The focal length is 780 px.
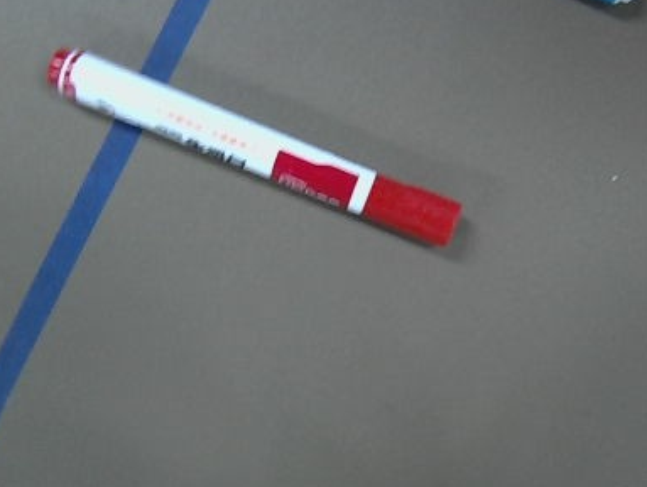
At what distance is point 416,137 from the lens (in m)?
0.272

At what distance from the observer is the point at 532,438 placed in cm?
27.0

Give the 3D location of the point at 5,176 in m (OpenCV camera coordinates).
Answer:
(-0.109, -0.023, 0.280)

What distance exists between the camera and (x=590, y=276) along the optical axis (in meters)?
0.269

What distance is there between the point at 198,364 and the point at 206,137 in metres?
0.079

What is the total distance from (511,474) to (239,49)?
0.177 meters

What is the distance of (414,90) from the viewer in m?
0.272

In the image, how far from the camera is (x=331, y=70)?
274 millimetres

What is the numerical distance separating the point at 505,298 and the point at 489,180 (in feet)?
0.138

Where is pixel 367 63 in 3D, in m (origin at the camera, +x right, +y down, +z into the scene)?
(0.015, -0.062, 0.273)

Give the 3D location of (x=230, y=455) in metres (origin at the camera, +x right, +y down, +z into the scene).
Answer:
(-0.033, 0.075, 0.276)

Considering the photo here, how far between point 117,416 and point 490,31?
0.615 feet

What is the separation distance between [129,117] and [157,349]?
80 mm

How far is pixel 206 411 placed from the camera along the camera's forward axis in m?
0.277

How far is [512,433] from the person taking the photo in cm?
27.1

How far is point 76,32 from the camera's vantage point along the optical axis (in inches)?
10.95

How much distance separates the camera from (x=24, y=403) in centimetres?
28.0

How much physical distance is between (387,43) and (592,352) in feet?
0.428
